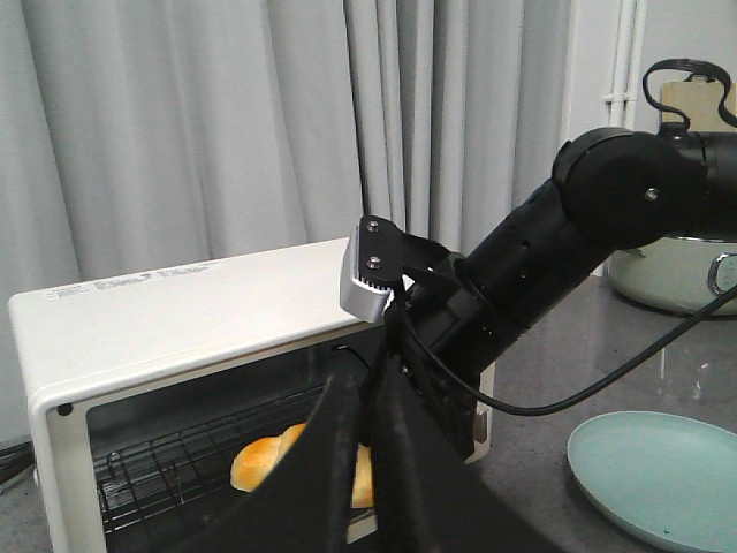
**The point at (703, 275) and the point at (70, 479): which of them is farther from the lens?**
point at (703, 275)

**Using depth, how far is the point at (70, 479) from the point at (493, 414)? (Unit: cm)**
45.0

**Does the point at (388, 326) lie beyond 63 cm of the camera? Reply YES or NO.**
NO

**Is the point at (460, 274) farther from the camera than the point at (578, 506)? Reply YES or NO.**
NO

